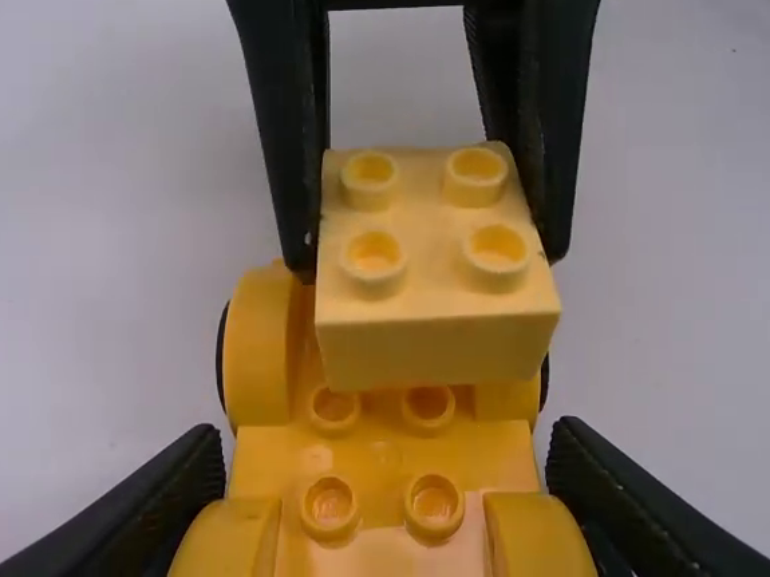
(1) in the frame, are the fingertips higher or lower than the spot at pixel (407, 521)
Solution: Higher.
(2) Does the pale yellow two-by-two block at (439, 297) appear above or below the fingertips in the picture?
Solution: Above.
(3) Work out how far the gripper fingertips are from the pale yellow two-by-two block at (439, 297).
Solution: Approx. 1.5 inches.
